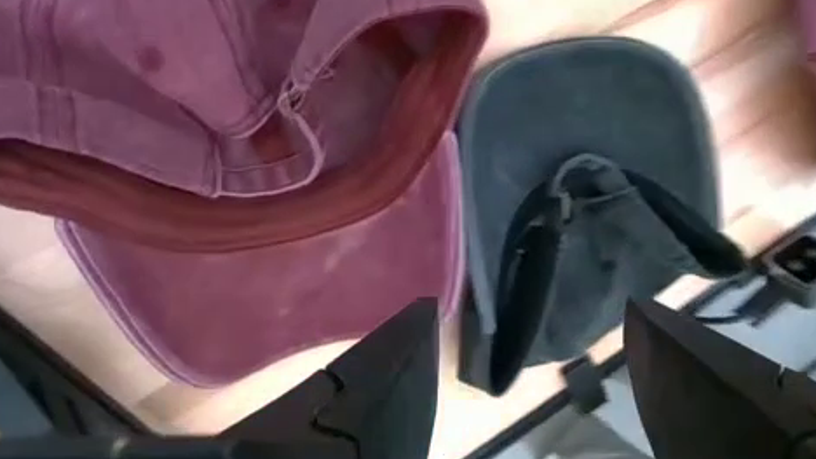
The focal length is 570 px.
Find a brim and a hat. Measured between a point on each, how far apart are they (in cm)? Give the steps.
Brim: pixel (218, 313), depth ≈ 26.5 cm
Hat: pixel (586, 149), depth ≈ 32.9 cm
Gap across the image ≈ 20.4 cm
Depth gap = 32.9 - 26.5 = 6.4 cm
Total distance = √(gap across the image² + depth gap²) = √(20.4² + 6.4²) = 21.4 cm
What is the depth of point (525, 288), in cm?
30.8
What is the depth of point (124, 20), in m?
0.200
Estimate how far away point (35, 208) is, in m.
0.199
